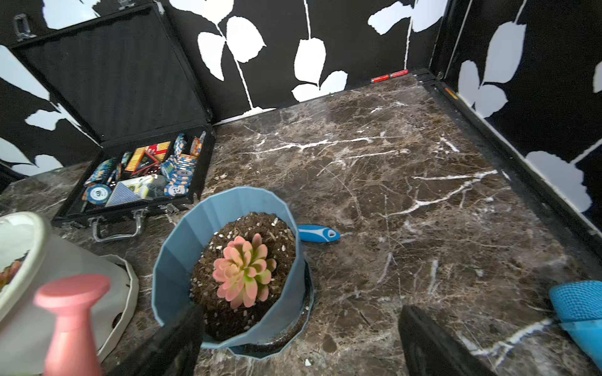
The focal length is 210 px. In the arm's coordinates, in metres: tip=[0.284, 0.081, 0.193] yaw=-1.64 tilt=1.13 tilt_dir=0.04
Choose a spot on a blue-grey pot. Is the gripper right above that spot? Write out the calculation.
Blue-grey pot: at (172, 267)
Spot straight below the gripper: (337, 345)
Error right in the image: about -0.145 m
Error up in the image: about 0.054 m
Image right, in the arm's axes = (cos(yaw), sin(yaw)) = (cos(-1.64), sin(-1.64)) = (-0.069, -0.998)
Image up, in the arm's axes = (-sin(yaw), cos(yaw)) = (0.998, -0.069)
Move = error right * image right + error up * image up = -0.145 * (-0.069, -0.998) + 0.054 * (0.998, -0.069) = (0.064, 0.141) m
Target = tip + move = (0.284, 0.081) + (0.064, 0.141) = (0.348, 0.222) m
Distance to move = sqrt(0.064^2 + 0.141^2) = 0.155 m
Lined up (within 0.02 m)? 0.155 >= 0.02, so no
